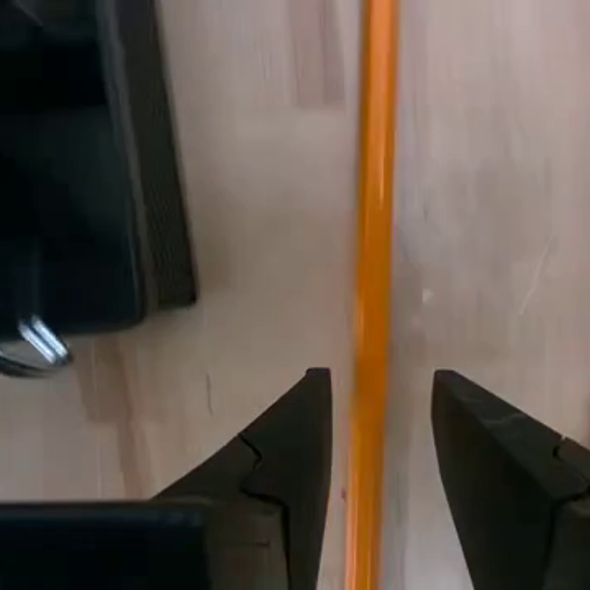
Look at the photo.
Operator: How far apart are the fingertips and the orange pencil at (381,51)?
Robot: 0.08 m
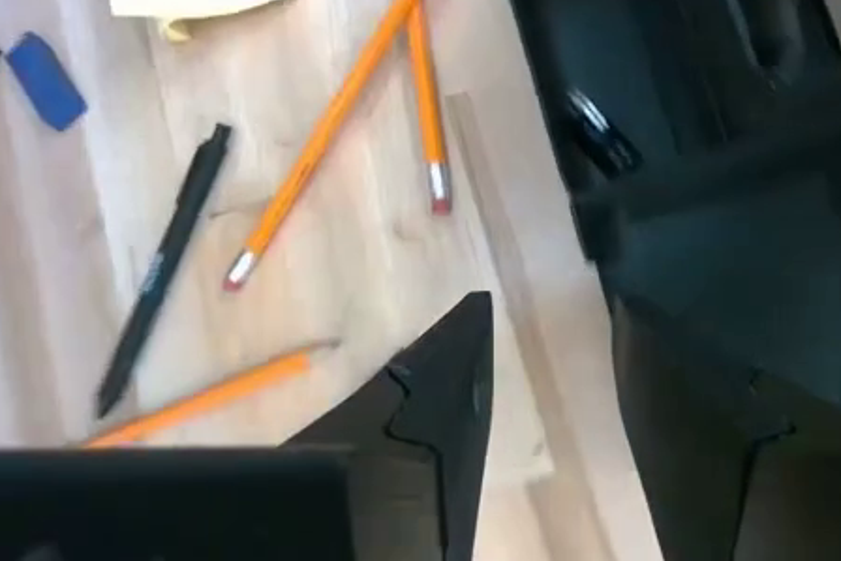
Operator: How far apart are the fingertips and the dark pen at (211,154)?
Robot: 0.23 m
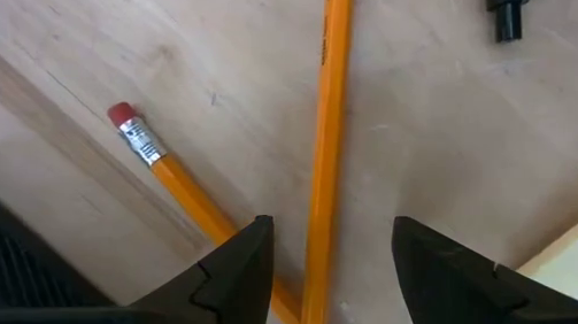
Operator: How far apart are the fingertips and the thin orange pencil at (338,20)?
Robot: 0.06 m
